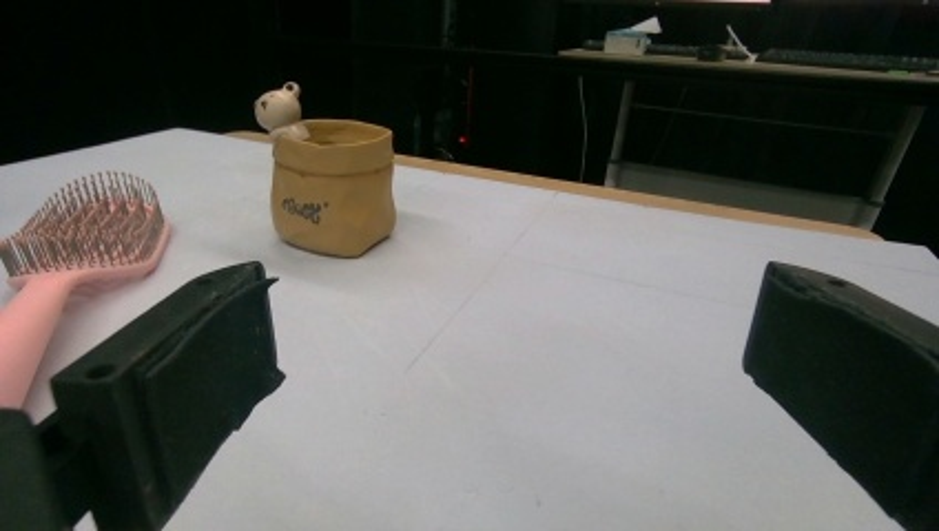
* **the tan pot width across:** 3in.
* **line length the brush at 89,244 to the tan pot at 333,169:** 6in.
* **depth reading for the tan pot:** 12in.
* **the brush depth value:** 11in.
